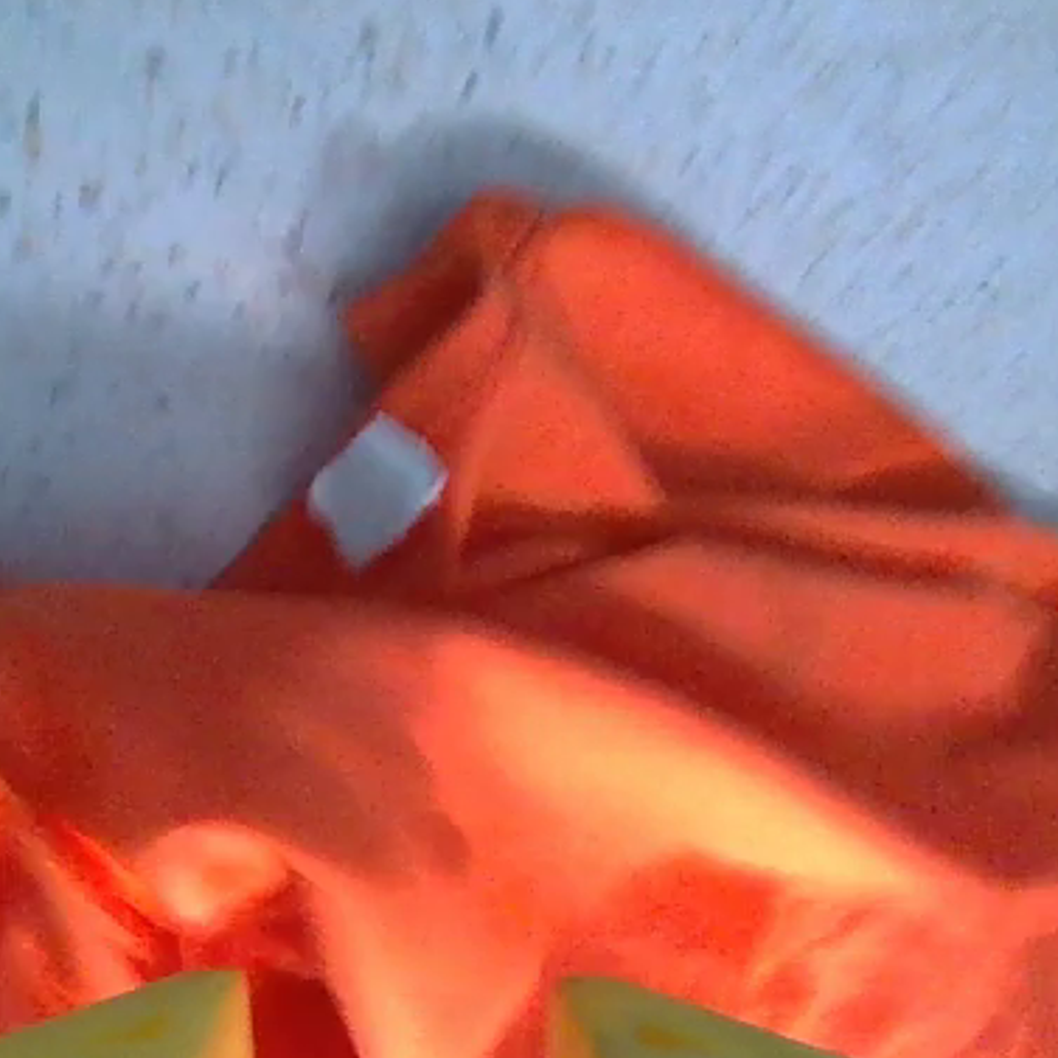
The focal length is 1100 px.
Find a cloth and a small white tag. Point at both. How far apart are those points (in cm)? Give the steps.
Cloth: pixel (714, 702), depth ≈ 25.5 cm
Small white tag: pixel (377, 486), depth ≈ 18.5 cm
Gap in the image plane ≈ 8.8 cm
Depth gap = 25.5 - 18.5 = 7.0 cm
Distance = sqrt(gap in the image plane^2 + depth gap^2) = sqrt(8.8^2 + 7.0^2) = 11.2 cm
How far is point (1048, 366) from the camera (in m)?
0.31
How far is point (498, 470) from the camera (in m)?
0.20
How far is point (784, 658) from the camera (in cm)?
26.5
